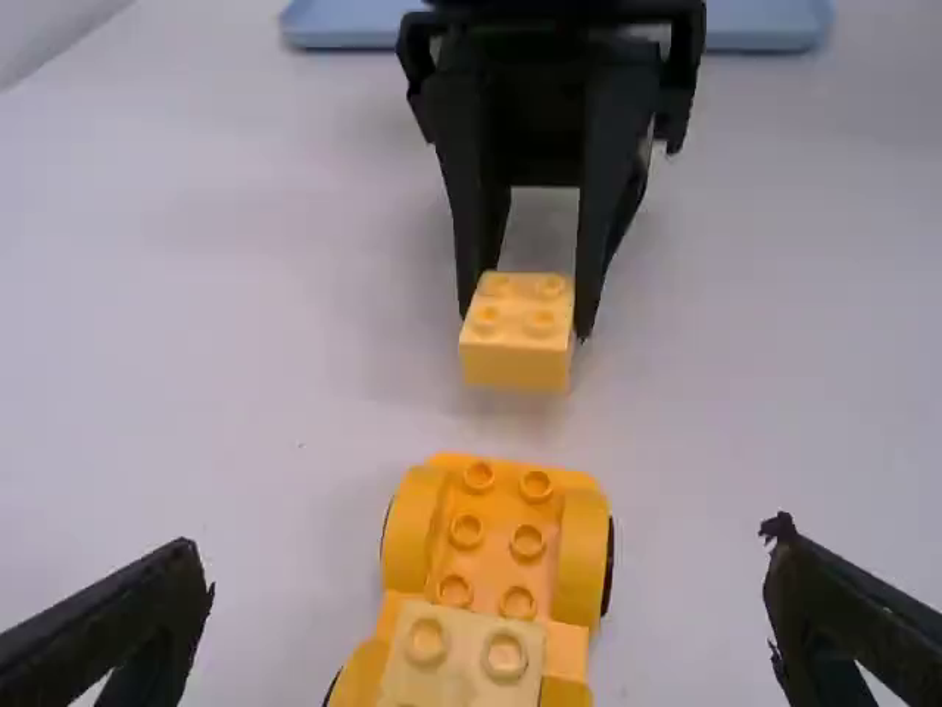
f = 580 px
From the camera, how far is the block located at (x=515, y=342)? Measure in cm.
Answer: 16.5
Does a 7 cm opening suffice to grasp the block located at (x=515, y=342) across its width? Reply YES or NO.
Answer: YES
